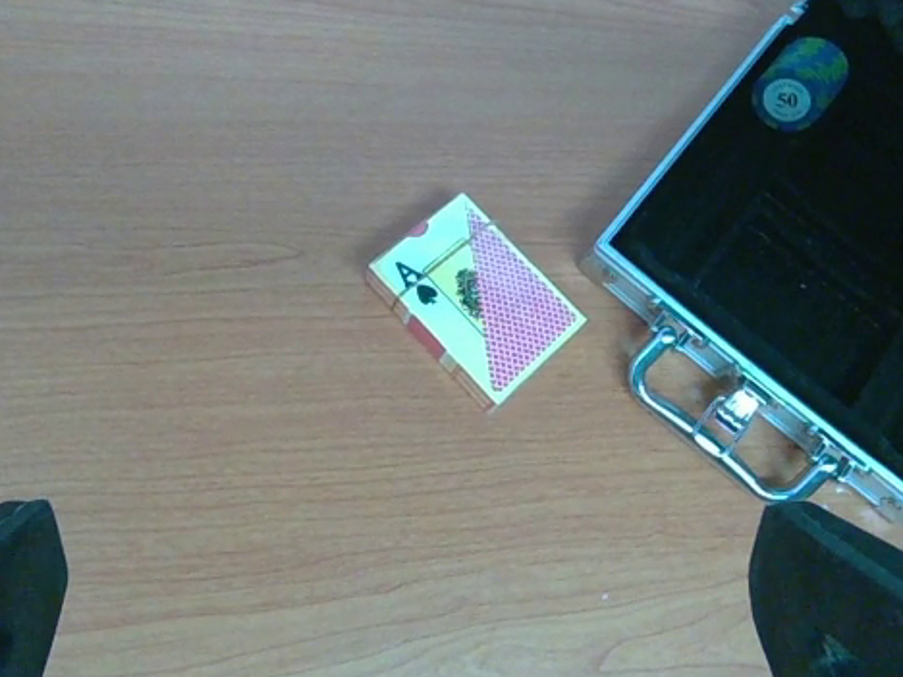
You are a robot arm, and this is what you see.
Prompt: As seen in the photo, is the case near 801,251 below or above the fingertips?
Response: above

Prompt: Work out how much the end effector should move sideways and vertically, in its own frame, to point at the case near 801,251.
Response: 215 mm right; 88 mm down

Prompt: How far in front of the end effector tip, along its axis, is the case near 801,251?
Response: about 305 mm

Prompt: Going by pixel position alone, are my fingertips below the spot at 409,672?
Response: no

